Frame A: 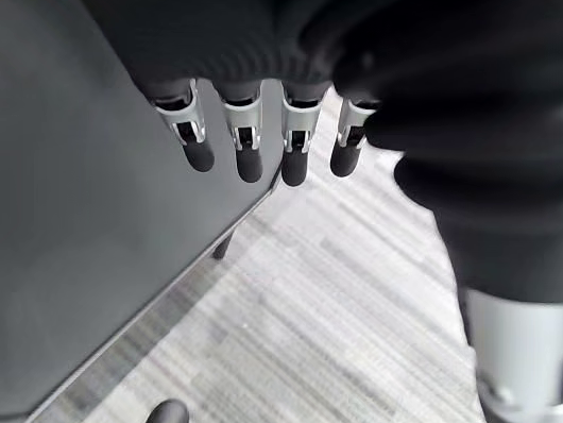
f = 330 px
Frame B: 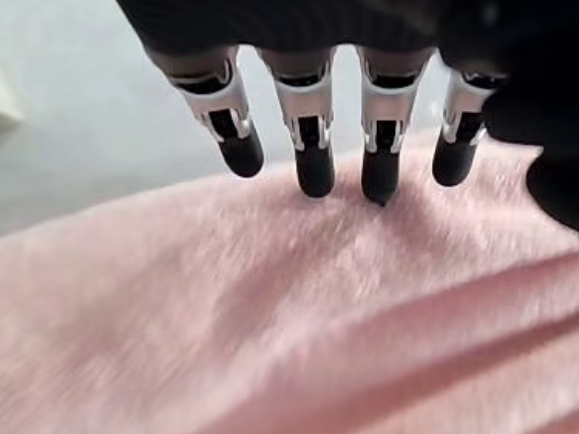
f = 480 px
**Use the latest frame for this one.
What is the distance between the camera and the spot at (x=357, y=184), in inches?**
8.9

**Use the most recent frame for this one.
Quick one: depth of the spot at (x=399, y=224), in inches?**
8.0

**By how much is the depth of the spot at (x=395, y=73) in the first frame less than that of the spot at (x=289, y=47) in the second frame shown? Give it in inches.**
1.3

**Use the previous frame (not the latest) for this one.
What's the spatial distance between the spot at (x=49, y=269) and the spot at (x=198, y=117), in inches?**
7.1

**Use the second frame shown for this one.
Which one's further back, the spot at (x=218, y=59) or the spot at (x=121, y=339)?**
spot at (x=121, y=339)

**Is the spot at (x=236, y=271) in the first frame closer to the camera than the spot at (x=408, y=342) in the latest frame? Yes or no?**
no

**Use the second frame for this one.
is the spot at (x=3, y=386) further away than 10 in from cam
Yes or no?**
no

